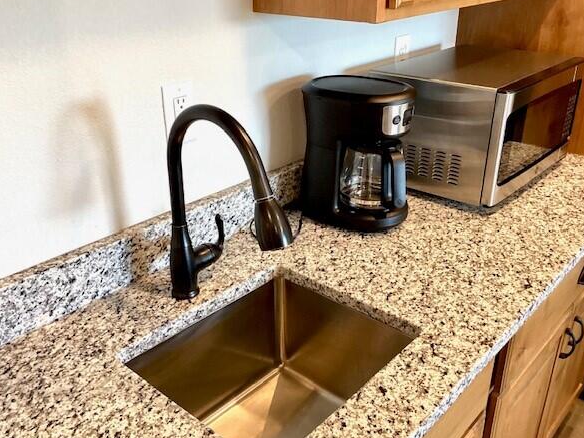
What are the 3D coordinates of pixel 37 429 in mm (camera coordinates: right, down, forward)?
(-329, 272, 727)

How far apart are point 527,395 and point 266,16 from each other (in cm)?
99

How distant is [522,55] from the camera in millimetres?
1501

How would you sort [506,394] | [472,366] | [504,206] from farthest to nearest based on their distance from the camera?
[504,206] → [506,394] → [472,366]

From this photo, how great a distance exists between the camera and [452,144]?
1.27 m

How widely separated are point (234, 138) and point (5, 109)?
1.07 feet

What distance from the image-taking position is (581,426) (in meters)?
1.84

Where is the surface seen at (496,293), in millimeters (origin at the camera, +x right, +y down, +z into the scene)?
(358, 131, 995)

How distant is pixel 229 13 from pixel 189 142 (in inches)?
9.9

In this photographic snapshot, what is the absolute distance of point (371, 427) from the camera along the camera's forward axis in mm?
727

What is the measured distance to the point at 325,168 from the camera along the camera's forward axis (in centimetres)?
119

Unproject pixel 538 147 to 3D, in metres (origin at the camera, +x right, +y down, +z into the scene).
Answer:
(0.61, -0.18, 1.41)

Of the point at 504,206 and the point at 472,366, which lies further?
the point at 504,206

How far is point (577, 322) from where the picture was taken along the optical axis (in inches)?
56.0

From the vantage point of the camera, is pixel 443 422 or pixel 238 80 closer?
pixel 443 422

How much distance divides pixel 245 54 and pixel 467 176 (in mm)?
559

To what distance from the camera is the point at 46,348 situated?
2.84 feet

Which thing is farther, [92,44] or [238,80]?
[238,80]

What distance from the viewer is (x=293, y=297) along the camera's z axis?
1105 mm

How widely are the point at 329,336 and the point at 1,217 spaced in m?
0.60

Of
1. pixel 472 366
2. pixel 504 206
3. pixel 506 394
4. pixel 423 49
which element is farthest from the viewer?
pixel 423 49

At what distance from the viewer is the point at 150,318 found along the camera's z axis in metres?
0.94

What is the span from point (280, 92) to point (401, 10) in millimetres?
334
